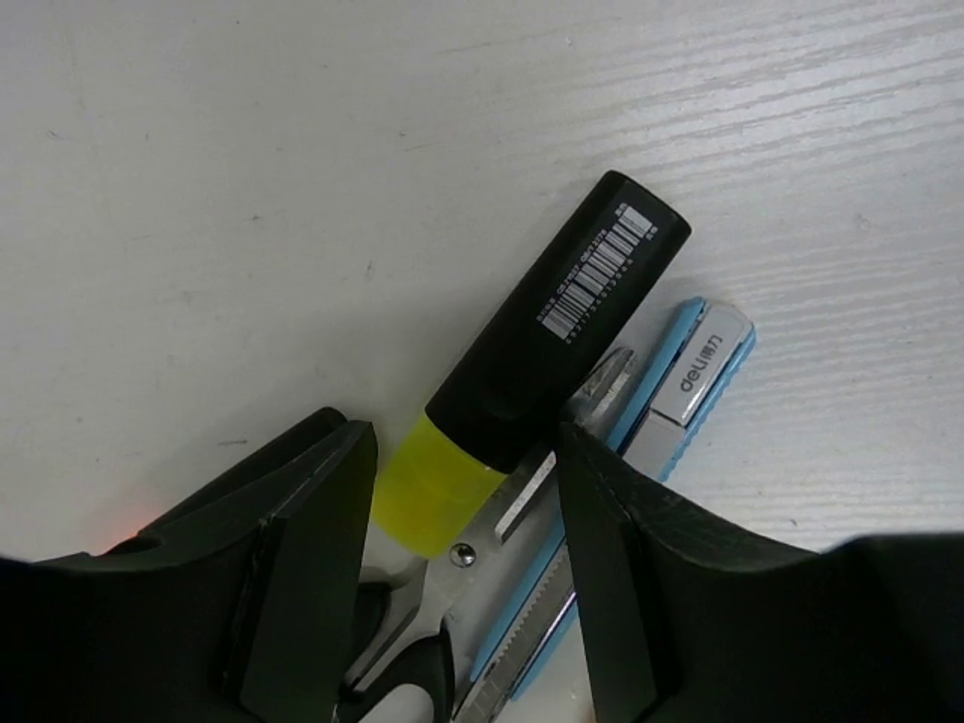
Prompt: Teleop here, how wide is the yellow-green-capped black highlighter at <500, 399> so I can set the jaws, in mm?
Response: 26 millimetres.

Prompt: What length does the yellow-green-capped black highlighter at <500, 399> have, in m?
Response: 0.103 metres.

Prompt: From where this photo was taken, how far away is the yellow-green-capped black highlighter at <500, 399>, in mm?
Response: 140 millimetres.

